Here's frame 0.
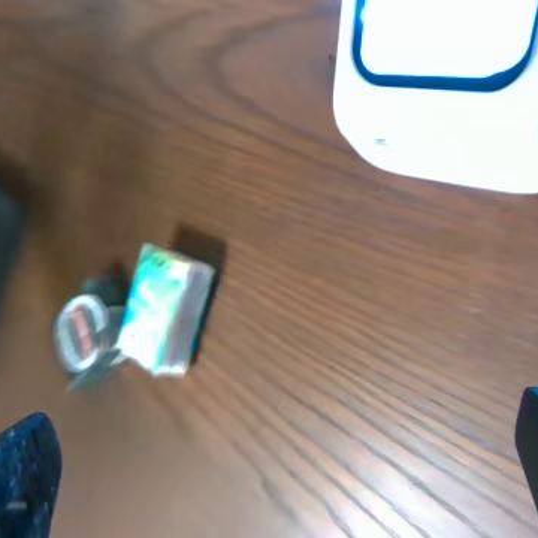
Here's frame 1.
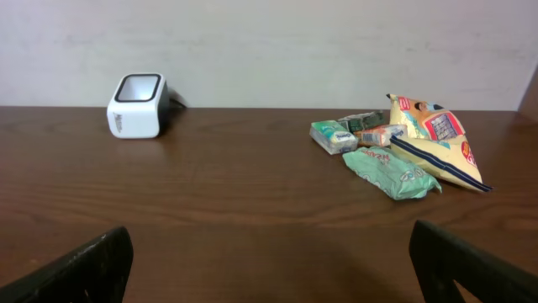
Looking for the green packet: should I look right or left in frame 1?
Right
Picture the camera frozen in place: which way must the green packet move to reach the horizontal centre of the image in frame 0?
Right
